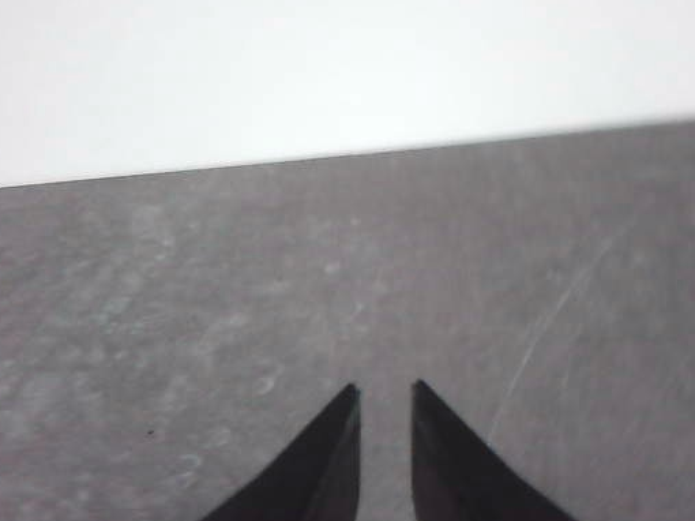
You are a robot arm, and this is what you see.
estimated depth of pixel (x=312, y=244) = 52.7 cm
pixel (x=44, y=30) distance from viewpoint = 66.8 cm
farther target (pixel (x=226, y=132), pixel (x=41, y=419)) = pixel (x=226, y=132)
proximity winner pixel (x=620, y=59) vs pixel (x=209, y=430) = pixel (x=209, y=430)
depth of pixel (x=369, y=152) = 72.2 cm
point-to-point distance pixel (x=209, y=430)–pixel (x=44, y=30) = 52.9 cm
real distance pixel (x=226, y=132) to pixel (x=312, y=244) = 25.3 cm
